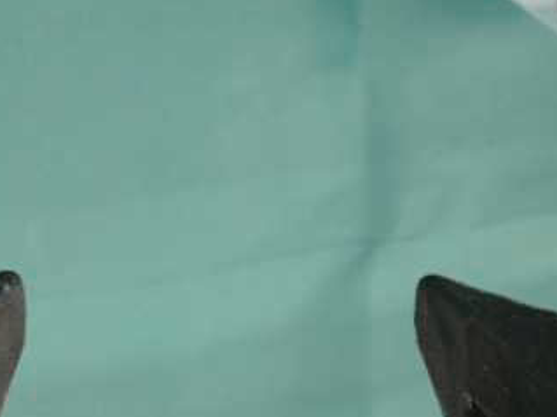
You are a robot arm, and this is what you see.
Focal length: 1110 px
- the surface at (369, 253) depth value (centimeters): 47.1
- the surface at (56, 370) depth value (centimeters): 45.8
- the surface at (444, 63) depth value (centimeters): 44.2
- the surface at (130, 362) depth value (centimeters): 46.5
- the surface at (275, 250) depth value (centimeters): 45.9
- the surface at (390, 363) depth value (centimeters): 49.8
